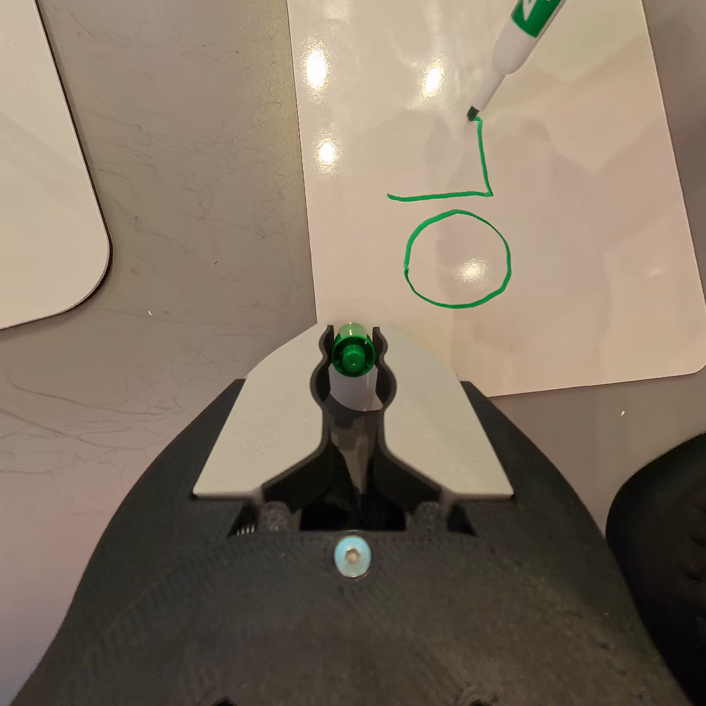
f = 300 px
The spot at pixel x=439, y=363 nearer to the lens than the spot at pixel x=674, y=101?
yep
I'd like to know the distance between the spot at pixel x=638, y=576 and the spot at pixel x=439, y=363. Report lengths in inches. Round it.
6 inches
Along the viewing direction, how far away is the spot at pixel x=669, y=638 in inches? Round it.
5 inches
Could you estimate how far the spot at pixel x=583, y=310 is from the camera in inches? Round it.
7 inches
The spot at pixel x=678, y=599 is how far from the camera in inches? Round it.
5 inches
